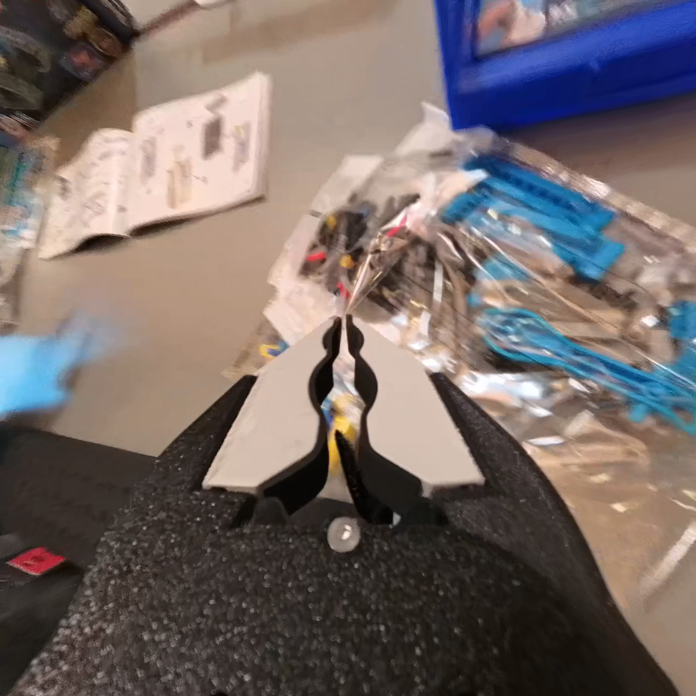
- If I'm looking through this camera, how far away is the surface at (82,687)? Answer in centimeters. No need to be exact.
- 4cm
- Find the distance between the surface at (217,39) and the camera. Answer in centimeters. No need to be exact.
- 32cm
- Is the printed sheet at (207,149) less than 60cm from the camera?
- yes
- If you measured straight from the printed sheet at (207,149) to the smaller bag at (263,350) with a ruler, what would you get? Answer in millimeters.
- 220mm
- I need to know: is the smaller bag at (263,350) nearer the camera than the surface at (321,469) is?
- no
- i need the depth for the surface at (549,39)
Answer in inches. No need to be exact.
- 7in
